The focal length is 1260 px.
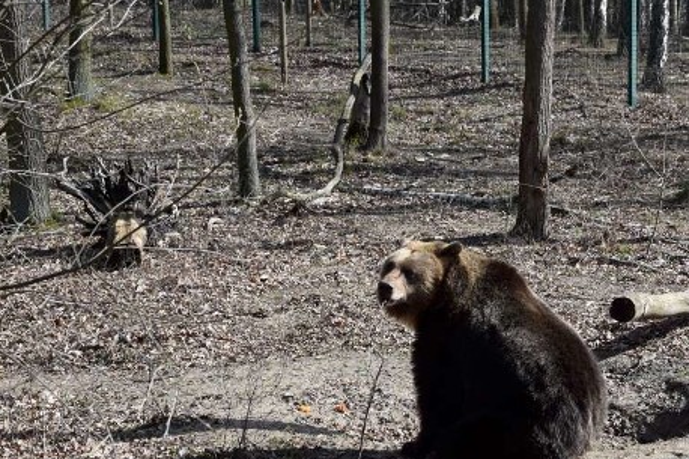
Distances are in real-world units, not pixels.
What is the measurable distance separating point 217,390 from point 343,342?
1581 mm

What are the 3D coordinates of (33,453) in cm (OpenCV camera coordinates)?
(-202, 146, 826)

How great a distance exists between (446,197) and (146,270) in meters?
4.86

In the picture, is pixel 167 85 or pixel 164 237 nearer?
pixel 164 237

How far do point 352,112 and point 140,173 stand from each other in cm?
660

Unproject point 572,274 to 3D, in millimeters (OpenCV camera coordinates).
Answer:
(2307, 456, 12642)

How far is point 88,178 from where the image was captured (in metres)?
11.7

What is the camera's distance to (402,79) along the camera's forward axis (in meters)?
25.5

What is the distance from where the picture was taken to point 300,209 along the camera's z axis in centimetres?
1571

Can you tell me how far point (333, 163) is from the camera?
18.4 meters

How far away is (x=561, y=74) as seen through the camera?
83.9 feet

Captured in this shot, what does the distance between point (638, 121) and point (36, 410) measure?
47.8ft

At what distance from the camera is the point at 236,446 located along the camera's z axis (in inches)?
322

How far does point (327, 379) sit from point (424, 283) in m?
2.07

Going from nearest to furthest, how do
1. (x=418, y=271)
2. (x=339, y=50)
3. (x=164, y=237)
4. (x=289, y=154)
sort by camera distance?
(x=418, y=271)
(x=164, y=237)
(x=289, y=154)
(x=339, y=50)

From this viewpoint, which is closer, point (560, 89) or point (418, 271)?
point (418, 271)

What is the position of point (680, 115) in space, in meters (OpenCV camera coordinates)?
(5.89, -2.01, 21.87)

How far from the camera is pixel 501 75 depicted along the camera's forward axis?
25.0 m

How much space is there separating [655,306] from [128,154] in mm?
10575

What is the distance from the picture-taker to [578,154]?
19475 millimetres

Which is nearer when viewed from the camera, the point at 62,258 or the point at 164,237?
the point at 62,258

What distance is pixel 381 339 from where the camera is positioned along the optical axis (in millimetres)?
10922

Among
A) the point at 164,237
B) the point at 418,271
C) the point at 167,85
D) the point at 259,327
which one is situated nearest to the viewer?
the point at 418,271
